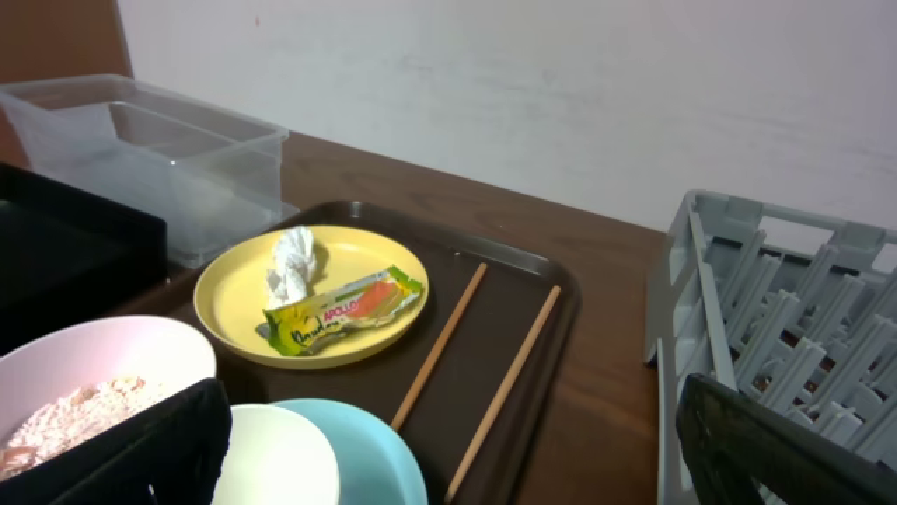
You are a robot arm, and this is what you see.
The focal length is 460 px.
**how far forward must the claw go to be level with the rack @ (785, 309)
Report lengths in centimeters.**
19.1cm in the pointing direction.

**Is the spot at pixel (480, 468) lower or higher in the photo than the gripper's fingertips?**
The spot at pixel (480, 468) is lower in the photo.

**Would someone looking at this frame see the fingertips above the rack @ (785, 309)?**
Nope.

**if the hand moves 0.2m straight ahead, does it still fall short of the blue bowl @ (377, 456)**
nope

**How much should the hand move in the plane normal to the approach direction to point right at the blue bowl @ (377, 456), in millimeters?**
It's 32mm to the left and 106mm down in the gripper's frame.

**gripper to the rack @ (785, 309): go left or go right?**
The answer is right.

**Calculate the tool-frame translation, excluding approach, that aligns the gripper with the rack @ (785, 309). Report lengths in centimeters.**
The in-plane displacement from the gripper axis to the rack @ (785, 309) amounts to 23.0cm to the right and 9.2cm down.

